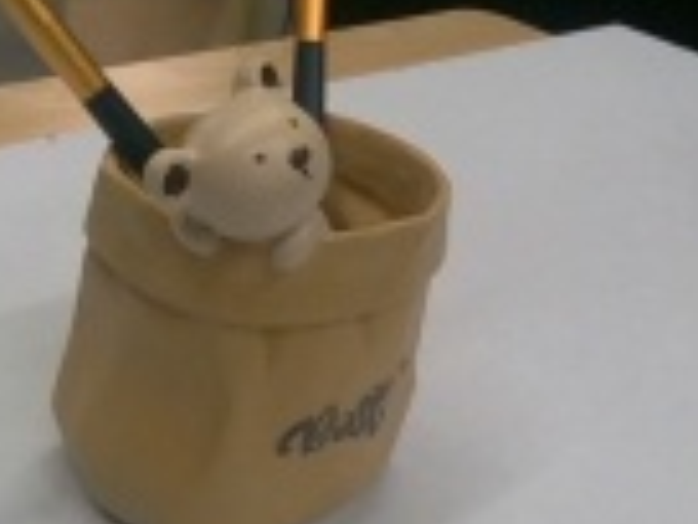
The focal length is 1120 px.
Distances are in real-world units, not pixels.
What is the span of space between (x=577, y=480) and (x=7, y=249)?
0.18m

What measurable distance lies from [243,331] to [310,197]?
3.1 cm

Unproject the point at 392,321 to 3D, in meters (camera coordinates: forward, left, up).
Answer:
(0.236, -0.009, -0.013)

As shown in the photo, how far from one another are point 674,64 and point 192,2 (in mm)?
1457

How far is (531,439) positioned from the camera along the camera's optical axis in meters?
0.30

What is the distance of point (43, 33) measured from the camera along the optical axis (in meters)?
0.21

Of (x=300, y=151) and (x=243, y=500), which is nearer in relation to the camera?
(x=300, y=151)

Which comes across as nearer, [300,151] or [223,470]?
[300,151]

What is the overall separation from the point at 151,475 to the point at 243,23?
6.069 ft

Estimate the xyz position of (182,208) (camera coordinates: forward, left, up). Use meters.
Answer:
(0.197, 0.030, 0.009)

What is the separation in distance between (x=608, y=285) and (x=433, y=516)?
151 mm

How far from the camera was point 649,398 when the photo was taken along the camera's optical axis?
32.9cm

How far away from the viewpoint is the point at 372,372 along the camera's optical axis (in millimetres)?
237

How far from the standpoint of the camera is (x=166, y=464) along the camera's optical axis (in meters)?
0.23

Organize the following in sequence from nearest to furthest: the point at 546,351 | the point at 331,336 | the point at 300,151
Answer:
1. the point at 300,151
2. the point at 331,336
3. the point at 546,351

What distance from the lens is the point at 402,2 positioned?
1615 mm

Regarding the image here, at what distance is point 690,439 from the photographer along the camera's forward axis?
0.31 metres

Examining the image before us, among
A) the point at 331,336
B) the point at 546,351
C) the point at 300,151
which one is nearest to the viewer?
the point at 300,151

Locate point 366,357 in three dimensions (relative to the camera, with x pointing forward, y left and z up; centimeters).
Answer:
(23.4, -0.4, -2.0)

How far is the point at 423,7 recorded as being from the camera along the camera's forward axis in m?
1.62

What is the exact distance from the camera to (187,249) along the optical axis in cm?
20.7

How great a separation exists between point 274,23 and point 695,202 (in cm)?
165.3
